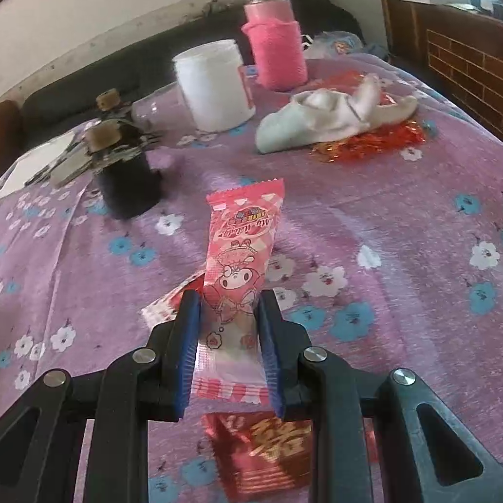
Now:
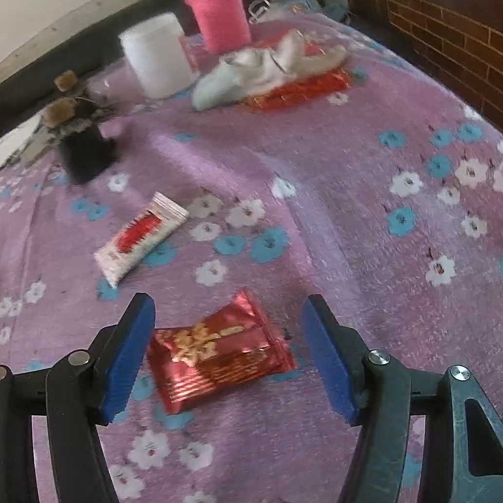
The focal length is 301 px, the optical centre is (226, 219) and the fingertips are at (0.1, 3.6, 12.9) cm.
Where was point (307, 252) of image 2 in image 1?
[397, 333]
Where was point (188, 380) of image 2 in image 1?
[265, 474]
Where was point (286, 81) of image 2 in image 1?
[360, 130]
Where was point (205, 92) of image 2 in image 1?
[272, 133]
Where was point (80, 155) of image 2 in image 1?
[125, 186]
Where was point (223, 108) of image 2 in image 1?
[289, 153]
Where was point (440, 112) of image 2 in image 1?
out of view
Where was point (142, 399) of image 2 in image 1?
[200, 485]
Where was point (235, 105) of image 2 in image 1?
[303, 151]
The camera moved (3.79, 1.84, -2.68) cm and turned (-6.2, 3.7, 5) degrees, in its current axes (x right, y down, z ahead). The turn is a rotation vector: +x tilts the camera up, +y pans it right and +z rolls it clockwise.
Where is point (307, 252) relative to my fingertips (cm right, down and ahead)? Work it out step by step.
In image 1: (397, 333)
Lens distortion: too large to triangulate
Depth by eye: about 16.7 cm
Right of the camera: about 4.7 cm
Down from the camera: about 1.9 cm
Offset = (right, down, depth) - fingertips = (4.7, 1.9, 16.7) - (0.1, 3.6, 12.9) = (4.6, -1.7, 3.8) cm
Between the fingers? no
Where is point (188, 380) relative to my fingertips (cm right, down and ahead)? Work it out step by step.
In image 1: (265, 474)
Lens distortion: too large to triangulate
Depth by eye: about 13.6 cm
Right of the camera: about -1.9 cm
Down from the camera: about 8.1 cm
Offset = (right, down, depth) - fingertips = (-1.9, 8.1, 13.6) - (0.1, 3.6, 12.9) = (-2.0, 4.5, 0.7) cm
Between the fingers? no
